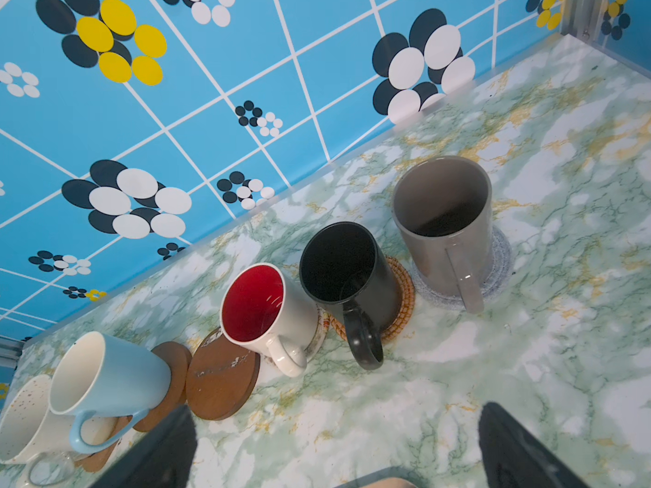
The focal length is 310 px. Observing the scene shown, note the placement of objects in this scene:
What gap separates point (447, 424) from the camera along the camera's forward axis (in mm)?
279

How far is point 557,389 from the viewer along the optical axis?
25.5 cm

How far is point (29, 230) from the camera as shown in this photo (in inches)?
20.50

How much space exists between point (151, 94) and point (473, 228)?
1.393 ft

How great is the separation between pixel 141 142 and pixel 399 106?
0.396m

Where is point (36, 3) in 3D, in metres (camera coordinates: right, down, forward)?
(-0.300, -0.234, 0.333)

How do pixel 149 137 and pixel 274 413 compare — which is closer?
pixel 274 413

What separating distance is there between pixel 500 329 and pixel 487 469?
0.242 metres

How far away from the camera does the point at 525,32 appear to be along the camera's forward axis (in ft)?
1.493

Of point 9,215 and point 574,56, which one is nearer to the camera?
point 574,56

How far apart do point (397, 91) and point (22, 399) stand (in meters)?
0.659

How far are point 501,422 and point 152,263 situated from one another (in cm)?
67.5

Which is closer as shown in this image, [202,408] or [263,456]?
[263,456]

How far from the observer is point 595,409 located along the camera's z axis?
0.239 metres

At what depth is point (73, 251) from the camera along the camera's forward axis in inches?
22.43

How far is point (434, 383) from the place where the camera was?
0.981 ft

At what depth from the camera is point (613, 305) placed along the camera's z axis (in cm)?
26.4

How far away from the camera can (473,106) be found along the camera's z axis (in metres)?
0.439

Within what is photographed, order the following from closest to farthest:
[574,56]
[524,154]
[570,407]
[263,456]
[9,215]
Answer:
[570,407], [263,456], [524,154], [574,56], [9,215]

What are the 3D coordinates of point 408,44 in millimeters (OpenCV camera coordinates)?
(119, -267, 437)

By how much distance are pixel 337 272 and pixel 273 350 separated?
0.108m

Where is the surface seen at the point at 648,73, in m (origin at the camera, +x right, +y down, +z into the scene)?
(0.429, -0.213, 0.396)

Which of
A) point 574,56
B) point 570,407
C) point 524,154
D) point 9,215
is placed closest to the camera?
point 570,407
